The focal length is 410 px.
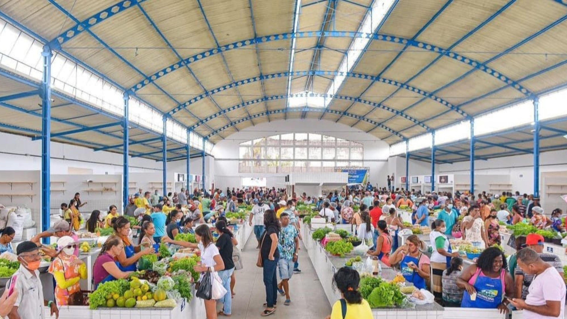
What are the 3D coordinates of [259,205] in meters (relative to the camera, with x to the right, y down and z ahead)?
(-0.74, 1.41, 12.69)

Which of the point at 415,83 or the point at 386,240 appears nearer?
the point at 386,240

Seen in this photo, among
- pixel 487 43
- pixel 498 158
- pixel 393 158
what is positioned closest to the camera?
pixel 487 43

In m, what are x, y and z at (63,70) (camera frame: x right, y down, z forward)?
(-7.27, -2.96, 13.64)

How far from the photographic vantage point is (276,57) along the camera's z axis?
829 inches

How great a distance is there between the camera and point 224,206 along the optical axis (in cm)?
1747

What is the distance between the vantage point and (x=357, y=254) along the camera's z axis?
289 inches

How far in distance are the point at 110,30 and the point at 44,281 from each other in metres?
9.31

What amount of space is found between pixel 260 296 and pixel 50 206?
423 inches

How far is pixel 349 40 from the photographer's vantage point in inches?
815

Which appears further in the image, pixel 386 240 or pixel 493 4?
pixel 493 4

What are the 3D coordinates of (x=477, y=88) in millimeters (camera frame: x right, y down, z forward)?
(9960, -3618, 21172)

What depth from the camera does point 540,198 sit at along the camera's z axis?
17.4 m

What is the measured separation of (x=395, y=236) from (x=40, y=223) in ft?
31.0

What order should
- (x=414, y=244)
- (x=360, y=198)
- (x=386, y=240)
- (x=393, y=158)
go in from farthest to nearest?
(x=393, y=158) > (x=360, y=198) > (x=386, y=240) > (x=414, y=244)

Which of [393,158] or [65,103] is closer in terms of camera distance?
[65,103]

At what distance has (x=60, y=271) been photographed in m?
4.64

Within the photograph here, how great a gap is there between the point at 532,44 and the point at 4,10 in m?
16.6

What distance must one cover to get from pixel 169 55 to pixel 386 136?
26.2 meters

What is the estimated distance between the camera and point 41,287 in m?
3.81

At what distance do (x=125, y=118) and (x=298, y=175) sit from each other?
29.0ft

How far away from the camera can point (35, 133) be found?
18.3 metres

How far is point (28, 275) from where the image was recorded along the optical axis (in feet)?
11.9
